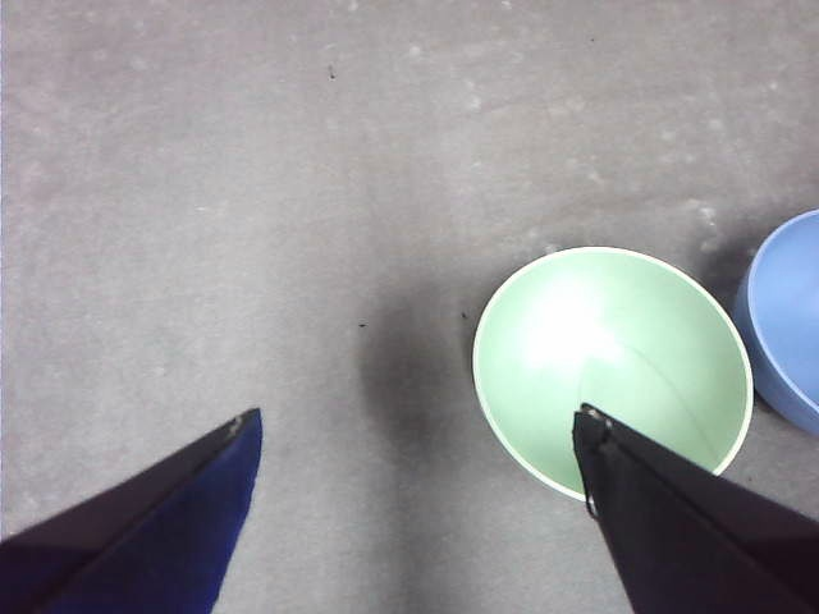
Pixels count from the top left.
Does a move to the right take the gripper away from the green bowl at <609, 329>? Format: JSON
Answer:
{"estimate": false}
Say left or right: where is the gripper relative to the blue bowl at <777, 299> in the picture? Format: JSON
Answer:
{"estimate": "left"}
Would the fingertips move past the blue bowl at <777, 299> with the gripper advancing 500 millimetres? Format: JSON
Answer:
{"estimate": true}
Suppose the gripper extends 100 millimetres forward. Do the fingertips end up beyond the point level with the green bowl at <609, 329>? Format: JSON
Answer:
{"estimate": false}
